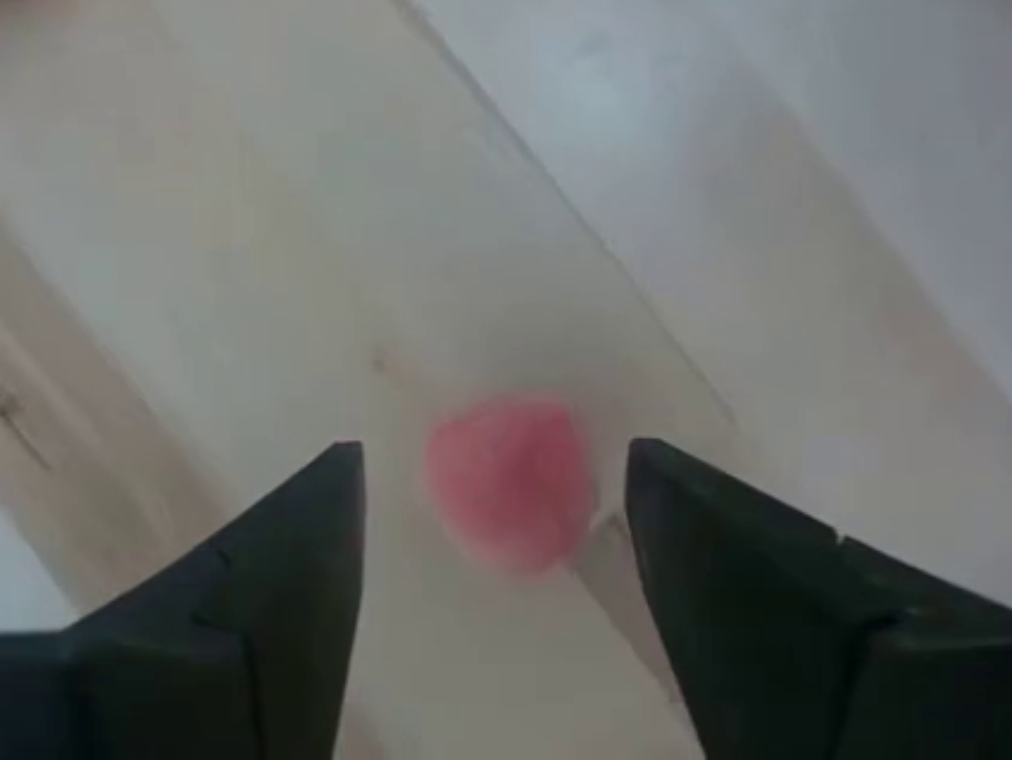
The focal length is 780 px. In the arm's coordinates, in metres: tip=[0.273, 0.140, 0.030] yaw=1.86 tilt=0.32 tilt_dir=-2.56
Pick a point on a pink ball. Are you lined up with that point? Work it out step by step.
Pink ball: pixel (508, 472)
Spot straight below the gripper: (498, 428)
Gap right in the image ≈ 0.001 m
Gap up in the image ≈ -0.007 m
Image right, in the arm's axes = (cos(yaw), sin(yaw)) = (cos(1.86), sin(1.86)) = (-0.285, 0.958)
Image up, in the arm's axes = (-sin(yaw), cos(yaw)) = (-0.958, -0.285)
Move = gap right · image right + gap up · image up = 0.001 · (-0.285, 0.958) + (-0.007) · (-0.958, -0.285) = (0.006, 0.003) m
Goal = tip + move = (0.273, 0.140) + (0.006, 0.003) = (0.279, 0.143) m
Distance to move = √(0.006² + 0.003²) = 0.007 m
Lined up (within 0.02 m)? 0.007 < 0.02, so yes
